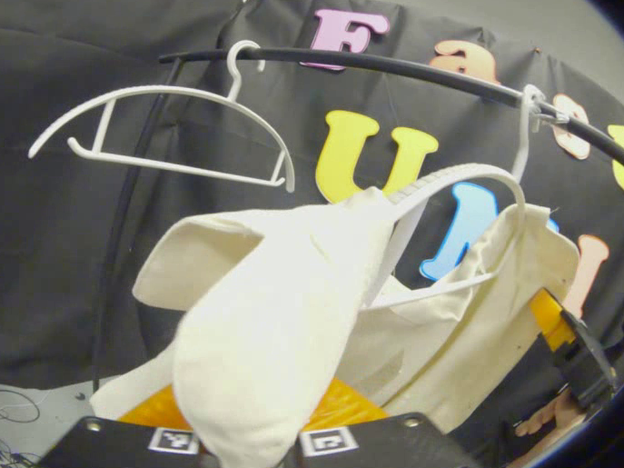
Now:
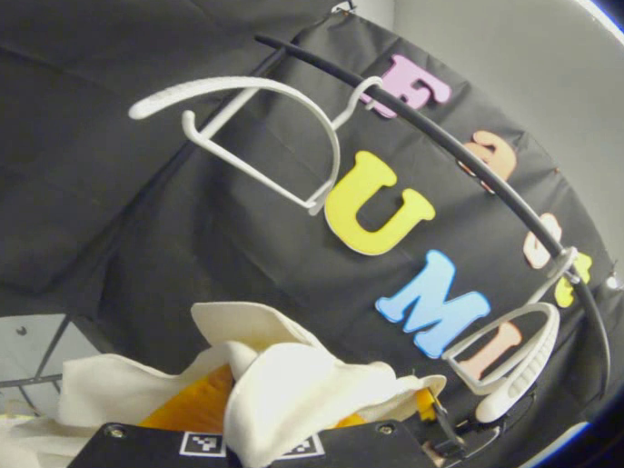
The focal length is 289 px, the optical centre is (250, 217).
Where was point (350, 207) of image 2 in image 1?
[343, 171]
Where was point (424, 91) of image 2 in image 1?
[362, 30]
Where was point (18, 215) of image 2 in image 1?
[32, 289]
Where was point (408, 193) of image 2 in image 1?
[398, 132]
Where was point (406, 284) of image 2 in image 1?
[446, 235]
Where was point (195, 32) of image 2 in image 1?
[113, 70]
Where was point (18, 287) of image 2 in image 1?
[63, 357]
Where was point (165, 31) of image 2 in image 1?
[84, 80]
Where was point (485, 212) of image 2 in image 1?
[492, 119]
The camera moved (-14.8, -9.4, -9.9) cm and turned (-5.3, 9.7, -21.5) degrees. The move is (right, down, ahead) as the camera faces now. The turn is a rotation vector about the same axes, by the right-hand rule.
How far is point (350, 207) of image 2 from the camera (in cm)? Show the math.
Match in image 1: (343, 171)
Lens distortion: too large to triangulate
Depth: about 91.8 cm
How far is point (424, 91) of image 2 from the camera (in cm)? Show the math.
Match in image 1: (362, 30)
Lens distortion: too large to triangulate
Depth: about 89.8 cm
